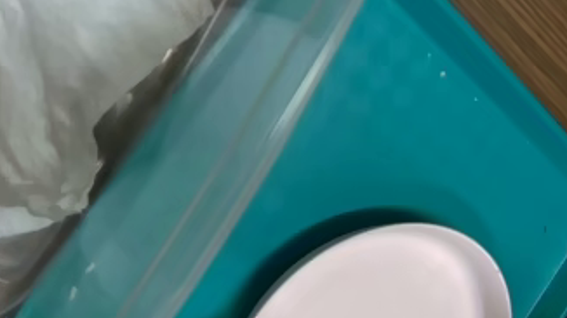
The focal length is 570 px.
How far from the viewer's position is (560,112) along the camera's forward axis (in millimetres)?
342

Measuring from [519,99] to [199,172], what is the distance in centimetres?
18.7

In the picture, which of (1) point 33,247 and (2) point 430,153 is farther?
(2) point 430,153

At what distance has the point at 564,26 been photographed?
326 millimetres

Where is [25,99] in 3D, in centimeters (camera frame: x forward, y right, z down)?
(19.3, -8.4, -1.9)

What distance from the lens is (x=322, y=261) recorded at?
0.940 feet

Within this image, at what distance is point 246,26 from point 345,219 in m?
0.116

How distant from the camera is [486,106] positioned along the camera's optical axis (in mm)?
314

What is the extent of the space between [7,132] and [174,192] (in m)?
0.072

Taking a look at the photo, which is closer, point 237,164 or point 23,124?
point 237,164

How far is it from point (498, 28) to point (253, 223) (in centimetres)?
17.4

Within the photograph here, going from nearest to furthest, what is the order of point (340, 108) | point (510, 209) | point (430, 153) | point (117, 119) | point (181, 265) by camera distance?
point (181, 265), point (117, 119), point (340, 108), point (430, 153), point (510, 209)

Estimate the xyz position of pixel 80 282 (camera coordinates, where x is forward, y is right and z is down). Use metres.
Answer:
(0.247, -0.084, 0.052)

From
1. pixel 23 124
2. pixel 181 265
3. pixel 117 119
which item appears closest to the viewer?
pixel 181 265

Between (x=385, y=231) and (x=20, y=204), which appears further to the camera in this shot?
(x=385, y=231)

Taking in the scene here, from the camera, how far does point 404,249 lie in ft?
1.013

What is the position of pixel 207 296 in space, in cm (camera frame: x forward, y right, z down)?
(28.0, -3.6, 6.7)

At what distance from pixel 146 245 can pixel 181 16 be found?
9.7 cm

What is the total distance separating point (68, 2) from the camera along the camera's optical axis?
0.668 feet

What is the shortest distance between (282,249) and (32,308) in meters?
0.114

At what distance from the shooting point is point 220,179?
16.2 centimetres

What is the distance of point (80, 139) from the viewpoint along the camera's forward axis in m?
0.220

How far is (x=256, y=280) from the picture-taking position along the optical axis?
288 millimetres
